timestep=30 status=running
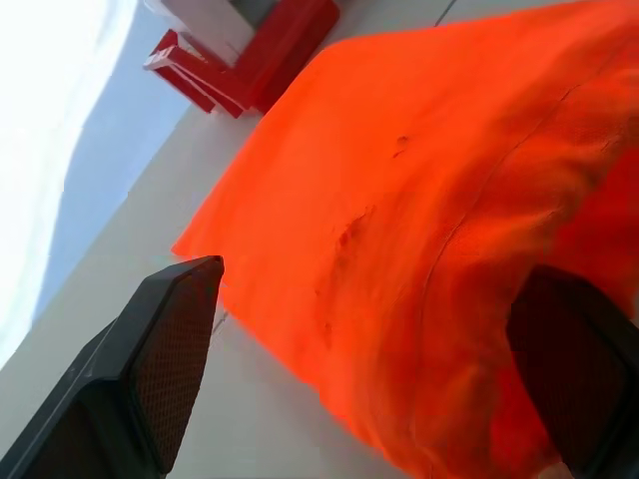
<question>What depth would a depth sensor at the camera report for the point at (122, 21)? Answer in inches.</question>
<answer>about 25.1 in</answer>
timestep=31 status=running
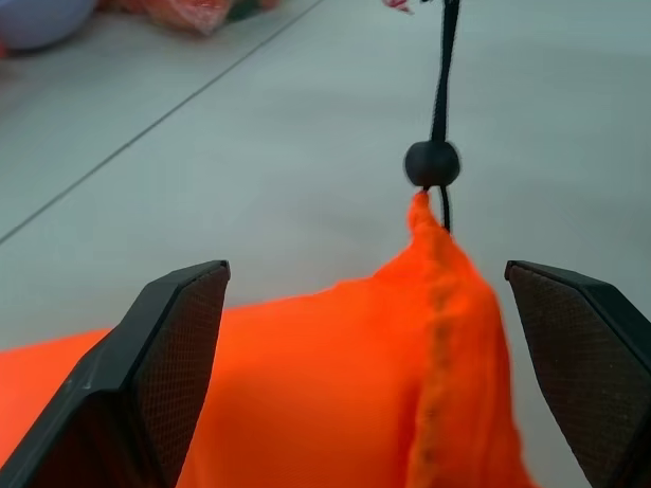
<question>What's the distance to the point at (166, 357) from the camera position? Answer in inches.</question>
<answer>about 2.6 in</answer>
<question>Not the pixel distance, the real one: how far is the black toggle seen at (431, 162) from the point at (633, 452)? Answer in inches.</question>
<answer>about 3.3 in</answer>
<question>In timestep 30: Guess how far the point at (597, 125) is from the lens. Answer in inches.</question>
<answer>about 2.8 in</answer>
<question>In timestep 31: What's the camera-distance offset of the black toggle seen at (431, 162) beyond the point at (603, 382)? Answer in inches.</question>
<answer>about 2.2 in</answer>
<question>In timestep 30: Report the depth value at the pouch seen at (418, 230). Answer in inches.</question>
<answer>about 3.1 in</answer>
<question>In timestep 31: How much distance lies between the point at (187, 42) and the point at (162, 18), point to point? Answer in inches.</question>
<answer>about 1.0 in</answer>
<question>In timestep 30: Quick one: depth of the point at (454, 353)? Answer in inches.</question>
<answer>about 2.8 in</answer>
